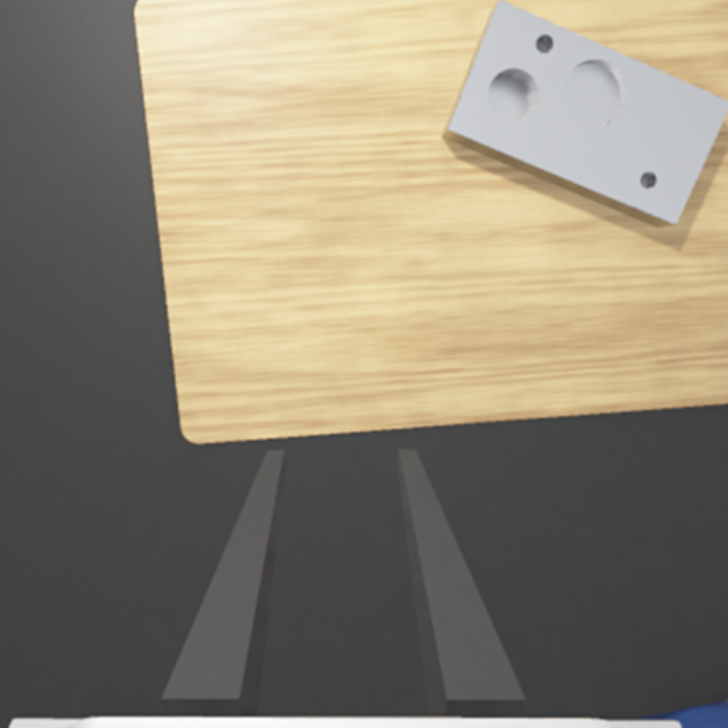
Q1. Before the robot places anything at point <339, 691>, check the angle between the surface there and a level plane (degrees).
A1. 0

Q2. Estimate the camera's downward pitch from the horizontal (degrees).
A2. 80

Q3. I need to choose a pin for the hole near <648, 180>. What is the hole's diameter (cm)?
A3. 1.1

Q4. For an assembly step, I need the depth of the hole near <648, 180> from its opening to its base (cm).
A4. 1.0

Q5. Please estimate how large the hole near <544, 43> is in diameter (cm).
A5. 1.1

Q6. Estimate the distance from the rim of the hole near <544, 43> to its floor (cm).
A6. 1.0

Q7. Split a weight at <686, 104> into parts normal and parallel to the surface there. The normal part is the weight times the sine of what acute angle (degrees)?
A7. 90

